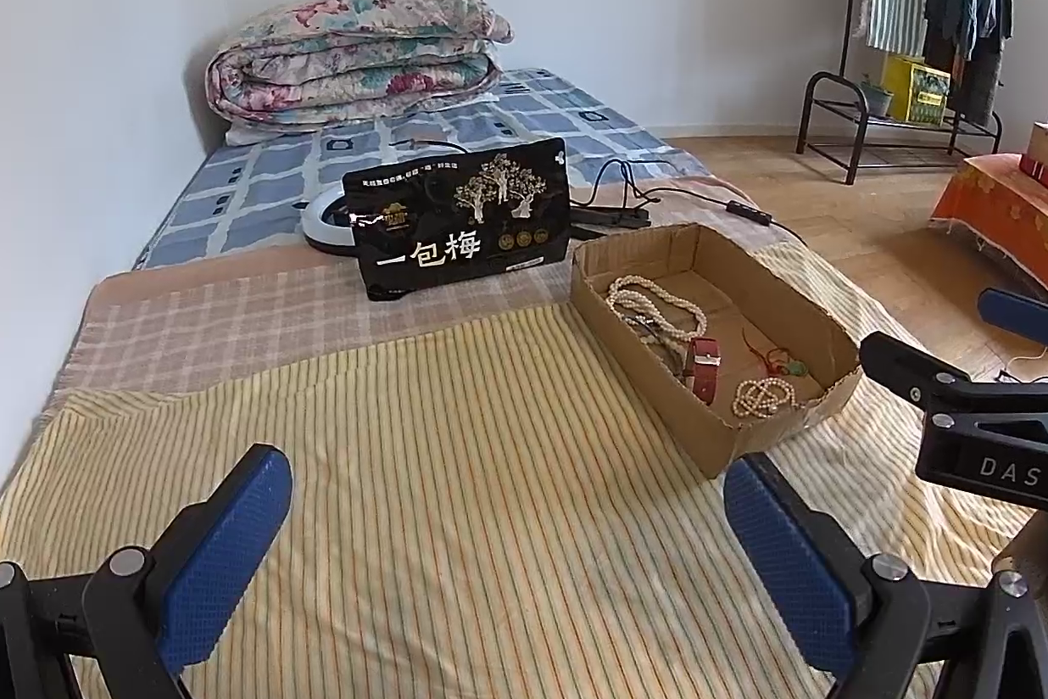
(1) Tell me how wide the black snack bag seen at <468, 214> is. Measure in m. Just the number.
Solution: 0.136
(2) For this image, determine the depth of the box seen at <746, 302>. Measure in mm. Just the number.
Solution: 498
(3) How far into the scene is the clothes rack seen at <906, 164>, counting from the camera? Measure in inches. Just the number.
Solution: 74.3
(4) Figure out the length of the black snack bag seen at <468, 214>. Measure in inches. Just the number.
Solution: 9.2
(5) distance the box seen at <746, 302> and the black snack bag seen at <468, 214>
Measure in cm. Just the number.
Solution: 30.4
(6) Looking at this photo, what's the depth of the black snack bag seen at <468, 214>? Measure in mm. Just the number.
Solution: 542
